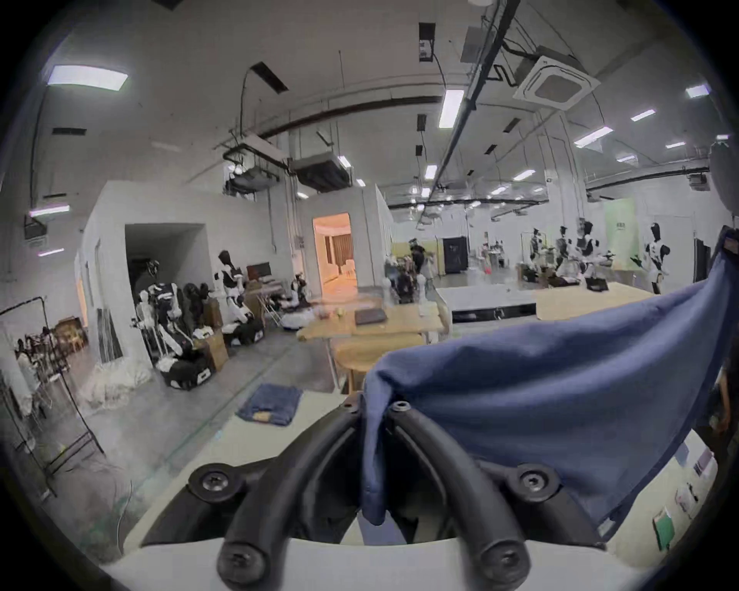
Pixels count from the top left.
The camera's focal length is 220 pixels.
Could you estimate how far point <251, 162> is from the camera (feet)? 14.1 ft
Give me the depth of point <253, 225>. Report lengths in feet. 16.6 ft
need distance point <479, 300> to point <337, 264>
Report lengths in feet. 18.5 ft
For my depth test, please say which of point <232, 199> and point <479, 300> is the farther object. point <232, 199>
Which is at a greater distance from the camera, point <337, 264> or point <222, 242>? point <337, 264>
how far away is point <361, 206> from the camera in this shot
Report lengths in feet. 19.1 ft
